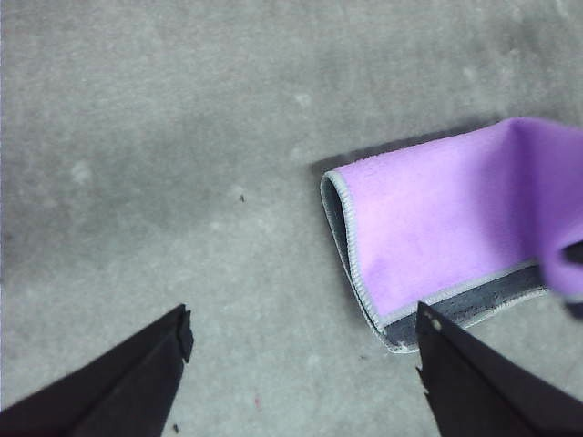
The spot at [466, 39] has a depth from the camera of 30 cm.
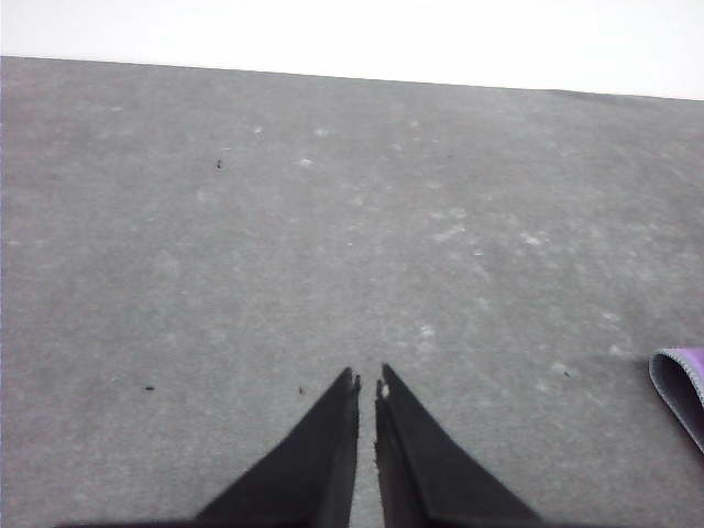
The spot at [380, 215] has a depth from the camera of 41 cm.
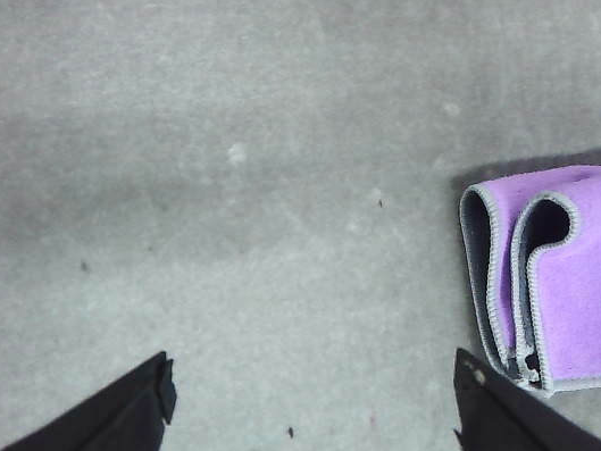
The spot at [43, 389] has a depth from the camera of 22 cm.
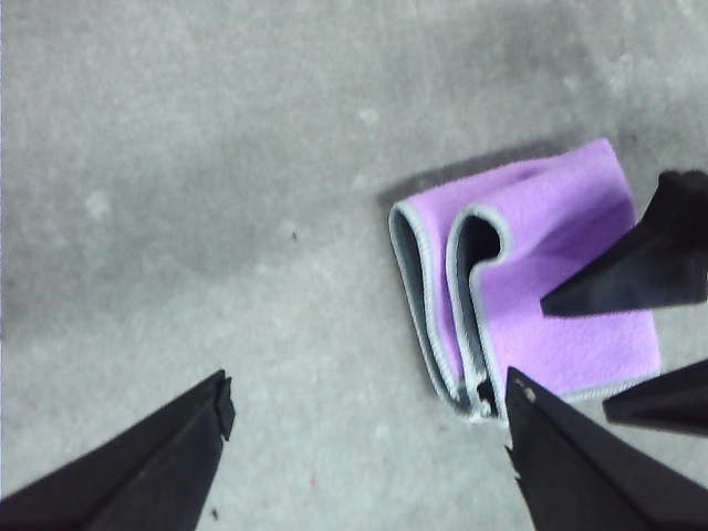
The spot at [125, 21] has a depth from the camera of 21 cm.
